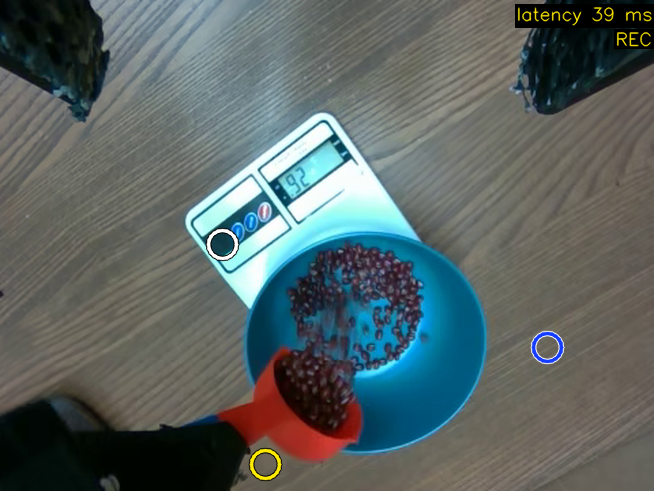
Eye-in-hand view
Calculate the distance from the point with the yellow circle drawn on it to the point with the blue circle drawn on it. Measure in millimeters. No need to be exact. Roughly 301 millimeters in a straight line.
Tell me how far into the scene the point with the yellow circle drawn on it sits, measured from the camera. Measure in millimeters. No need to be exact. Its depth is about 450 millimeters.
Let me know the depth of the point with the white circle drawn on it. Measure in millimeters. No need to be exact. About 369 millimeters.
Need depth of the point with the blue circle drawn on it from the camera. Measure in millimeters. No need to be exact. Roughly 424 millimeters from the viewpoint.
